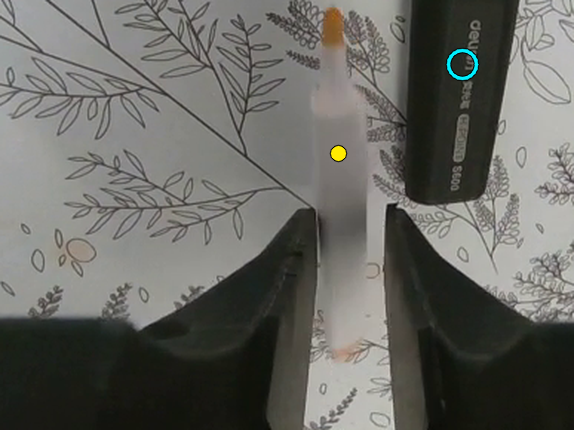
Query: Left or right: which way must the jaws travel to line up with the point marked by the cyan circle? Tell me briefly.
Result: I'm going with right.
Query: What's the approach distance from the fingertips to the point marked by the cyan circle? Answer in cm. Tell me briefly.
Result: About 2.5 cm.
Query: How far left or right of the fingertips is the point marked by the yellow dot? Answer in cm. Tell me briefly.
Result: Roughly 0.3 cm to the left for the point marked by the yellow dot.
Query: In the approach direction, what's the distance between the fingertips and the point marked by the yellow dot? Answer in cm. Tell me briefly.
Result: It's 1.1 cm.
